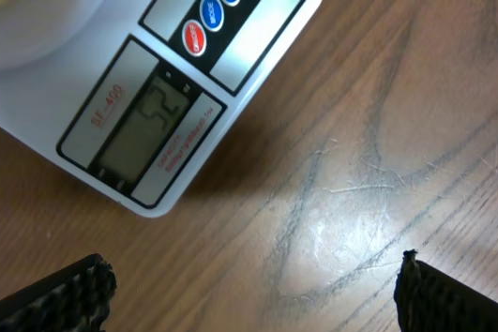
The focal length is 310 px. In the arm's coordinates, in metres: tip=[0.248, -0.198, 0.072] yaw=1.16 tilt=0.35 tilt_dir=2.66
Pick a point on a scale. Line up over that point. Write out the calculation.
Scale: at (123, 106)
Going straight down, the gripper lands at: (252, 211)
Gap right in the picture ≈ -0.063 m
Gap up in the picture ≈ 0.058 m
Picture right, in the arm's axes = (cos(yaw), sin(yaw)) = (cos(1.16), sin(1.16)) = (0.399, 0.917)
Picture up, in the arm's axes = (-sin(yaw), cos(yaw)) = (-0.917, 0.399)
Move = gap right × picture right + gap up × picture up = -0.063 × (0.399, 0.917) + 0.058 × (-0.917, 0.399) = (-0.078, -0.035) m
Goal = tip + move = (0.248, -0.198) + (-0.078, -0.035) = (0.170, -0.233) m
Length of the move = √((-0.078)² + (-0.035)²) = 0.085 m
Lined up before moving (within 0.02 m)? 0.085 ≥ 0.02, so no
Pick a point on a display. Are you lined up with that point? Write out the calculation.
Display: at (146, 128)
Going straight down, the gripper lands at: (252, 211)
Gap right in the picture ≈ -0.053 m
Gap up in the picture ≈ 0.048 m
Picture right, in the arm's axes = (cos(yaw), sin(yaw)) = (cos(1.16), sin(1.16)) = (0.399, 0.917)
Picture up, in the arm's axes = (-sin(yaw), cos(yaw)) = (-0.917, 0.399)
Move = gap right × picture right + gap up × picture up = -0.053 × (0.399, 0.917) + 0.048 × (-0.917, 0.399) = (-0.065, -0.029) m
Goal = tip + move = (0.248, -0.198) + (-0.065, -0.029) = (0.183, -0.227) m
Length of the move = √((-0.065)² + (-0.029)²) = 0.071 m
Lined up (within 0.02 m)? 0.071 ≥ 0.02, so no
